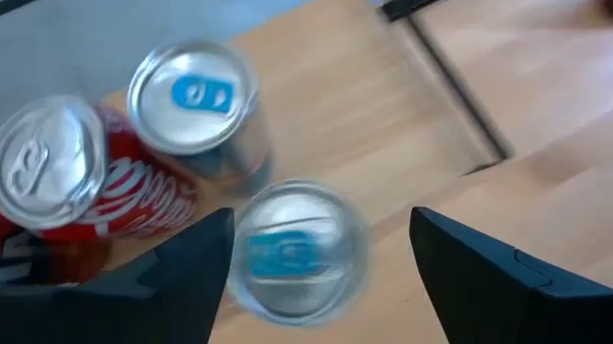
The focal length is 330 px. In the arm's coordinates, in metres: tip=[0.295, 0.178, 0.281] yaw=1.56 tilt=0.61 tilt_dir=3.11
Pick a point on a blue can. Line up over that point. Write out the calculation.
Blue can: at (290, 246)
Going straight down, the gripper lands at: (314, 224)
Offset right in the image: about -0.009 m
Offset up in the image: about -0.008 m
Image right, in the arm's axes = (cos(yaw), sin(yaw)) = (cos(1.56), sin(1.56)) = (0.011, 1.000)
Image up, in the arm's axes = (-sin(yaw), cos(yaw)) = (-1.000, 0.011)
Move = offset right * image right + offset up * image up = -0.009 * (0.011, 1.000) + (-0.008) * (-1.000, 0.011) = (0.008, -0.009) m
New position = tip + move = (0.295, 0.178) + (0.008, -0.009) = (0.303, 0.169) m
Length of the move = sqrt(0.008^2 + (-0.009)^2) = 0.012 m
Already lined up (within 0.02 m)? 0.012 < 0.02, so yes
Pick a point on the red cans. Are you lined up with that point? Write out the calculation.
Red cans: at (71, 181)
Going straight down, the gripper lands at: (314, 224)
Offset right in the image: about -0.097 m
Offset up in the image: about 0.017 m
Image right, in the arm's axes = (cos(yaw), sin(yaw)) = (cos(1.56), sin(1.56)) = (0.011, 1.000)
Image up, in the arm's axes = (-sin(yaw), cos(yaw)) = (-1.000, 0.011)
Move = offset right * image right + offset up * image up = -0.097 * (0.011, 1.000) + 0.017 * (-1.000, 0.011) = (-0.018, -0.097) m
New position = tip + move = (0.295, 0.178) + (-0.018, -0.097) = (0.277, 0.081) m
Length of the move = sqrt((-0.018)^2 + (-0.097)^2) = 0.099 m
Lined up (within 0.02 m)? 0.099 >= 0.02, so no
